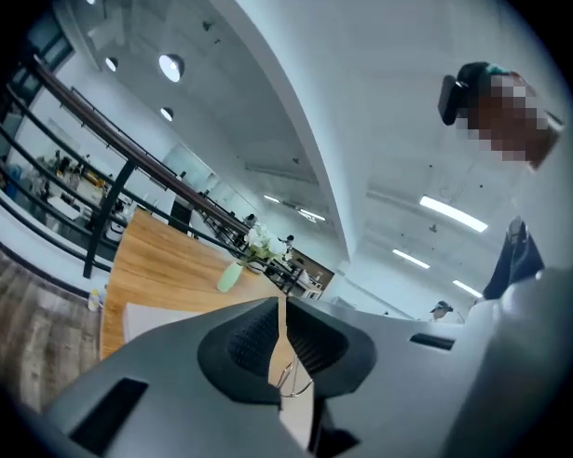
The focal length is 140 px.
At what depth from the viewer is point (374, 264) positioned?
478.7 centimetres

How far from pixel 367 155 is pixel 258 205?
4.522 metres

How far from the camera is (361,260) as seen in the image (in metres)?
5.042

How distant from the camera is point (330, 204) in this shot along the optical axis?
2.391 metres

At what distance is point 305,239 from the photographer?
6.103 metres

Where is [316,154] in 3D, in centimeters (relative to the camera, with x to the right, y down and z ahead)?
(35.3, -87.0, 153.3)

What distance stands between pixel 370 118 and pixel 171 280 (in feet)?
10.369

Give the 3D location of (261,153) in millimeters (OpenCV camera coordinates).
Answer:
(-770, -2373, 4044)

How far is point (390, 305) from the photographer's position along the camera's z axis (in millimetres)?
3964

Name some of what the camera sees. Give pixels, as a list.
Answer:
- glasses [297, 381]

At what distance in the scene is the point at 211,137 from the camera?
13.199 feet

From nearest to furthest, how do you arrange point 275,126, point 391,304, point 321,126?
1. point 321,126
2. point 275,126
3. point 391,304

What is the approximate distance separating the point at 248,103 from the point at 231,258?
335.3 centimetres

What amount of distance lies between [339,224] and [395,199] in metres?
1.642

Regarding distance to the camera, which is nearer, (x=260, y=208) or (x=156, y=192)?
(x=156, y=192)

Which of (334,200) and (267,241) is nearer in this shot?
(267,241)

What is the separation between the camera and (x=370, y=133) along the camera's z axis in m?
2.208

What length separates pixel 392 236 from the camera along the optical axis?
13.516 ft
